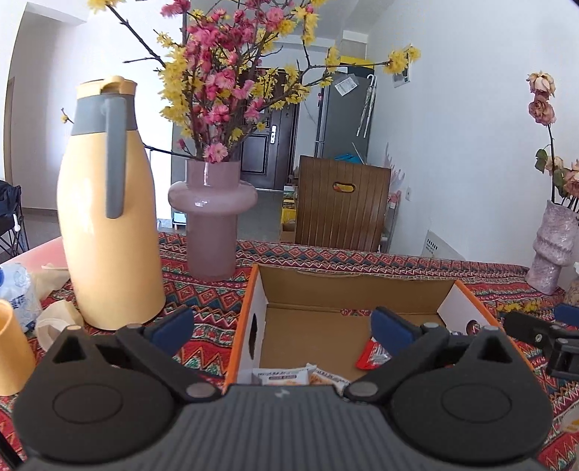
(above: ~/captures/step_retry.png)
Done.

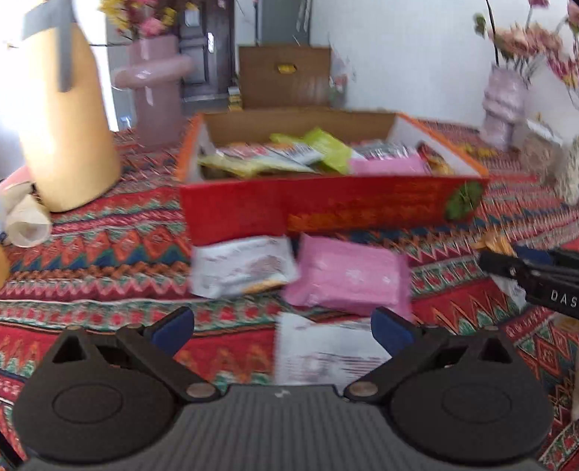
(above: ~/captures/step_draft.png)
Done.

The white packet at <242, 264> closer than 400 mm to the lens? Yes
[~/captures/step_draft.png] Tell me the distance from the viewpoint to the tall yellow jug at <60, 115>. 221 mm
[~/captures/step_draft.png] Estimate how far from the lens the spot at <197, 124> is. 315 mm
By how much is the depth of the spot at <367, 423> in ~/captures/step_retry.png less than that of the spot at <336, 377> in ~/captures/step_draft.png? 98 mm
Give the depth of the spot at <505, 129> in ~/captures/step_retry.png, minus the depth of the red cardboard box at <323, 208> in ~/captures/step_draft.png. 606 mm
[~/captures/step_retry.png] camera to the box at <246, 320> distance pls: 274 mm
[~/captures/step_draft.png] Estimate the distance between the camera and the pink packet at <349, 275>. 201 mm
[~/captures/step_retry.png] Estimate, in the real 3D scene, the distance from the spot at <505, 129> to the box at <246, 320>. 1236 mm
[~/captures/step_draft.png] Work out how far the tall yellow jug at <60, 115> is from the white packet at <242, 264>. 287 mm
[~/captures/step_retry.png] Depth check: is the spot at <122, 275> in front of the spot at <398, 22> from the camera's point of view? Yes
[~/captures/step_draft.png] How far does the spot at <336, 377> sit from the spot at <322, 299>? 58 mm
